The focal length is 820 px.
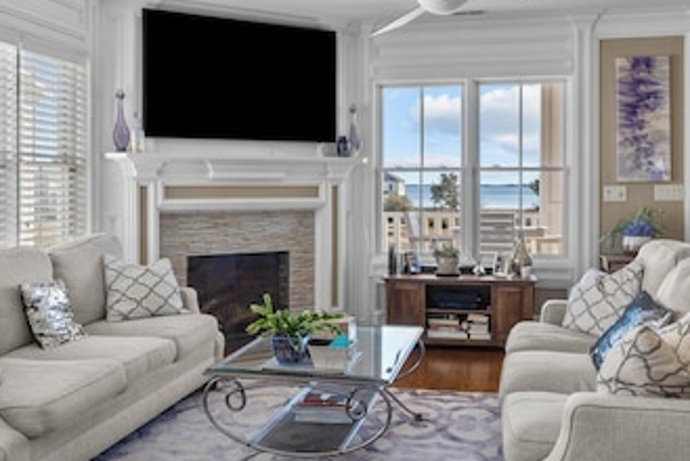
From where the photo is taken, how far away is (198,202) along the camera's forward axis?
597 centimetres

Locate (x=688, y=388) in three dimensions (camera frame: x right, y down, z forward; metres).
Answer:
(1.06, 0.49, 2.58)

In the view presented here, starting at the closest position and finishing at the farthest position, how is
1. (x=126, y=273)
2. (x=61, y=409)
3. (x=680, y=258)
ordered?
(x=61, y=409) → (x=680, y=258) → (x=126, y=273)

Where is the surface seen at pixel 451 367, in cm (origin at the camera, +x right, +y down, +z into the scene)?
(73, 93, 565)

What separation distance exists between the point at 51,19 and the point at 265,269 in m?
2.47

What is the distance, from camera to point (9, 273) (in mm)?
4130

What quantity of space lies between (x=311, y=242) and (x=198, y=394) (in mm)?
2117

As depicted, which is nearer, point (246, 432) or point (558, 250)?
point (246, 432)

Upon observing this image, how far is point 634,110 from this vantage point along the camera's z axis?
6318mm

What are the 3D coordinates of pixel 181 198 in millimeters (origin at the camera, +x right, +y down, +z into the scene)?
(-1172, -237, 5900)

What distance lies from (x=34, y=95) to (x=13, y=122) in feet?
0.99

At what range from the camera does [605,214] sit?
253 inches

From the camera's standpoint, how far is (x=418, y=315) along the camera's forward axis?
20.9 feet

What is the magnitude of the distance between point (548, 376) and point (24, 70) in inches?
138

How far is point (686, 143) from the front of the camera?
625 cm

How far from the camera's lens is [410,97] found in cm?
686

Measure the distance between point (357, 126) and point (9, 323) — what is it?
139 inches

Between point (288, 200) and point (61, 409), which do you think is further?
point (288, 200)

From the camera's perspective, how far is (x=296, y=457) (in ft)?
11.8

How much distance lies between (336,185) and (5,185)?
107 inches

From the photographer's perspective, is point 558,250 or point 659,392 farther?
point 558,250

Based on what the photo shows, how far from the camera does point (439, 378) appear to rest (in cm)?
531

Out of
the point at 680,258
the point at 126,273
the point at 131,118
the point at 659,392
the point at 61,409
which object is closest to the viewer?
the point at 659,392
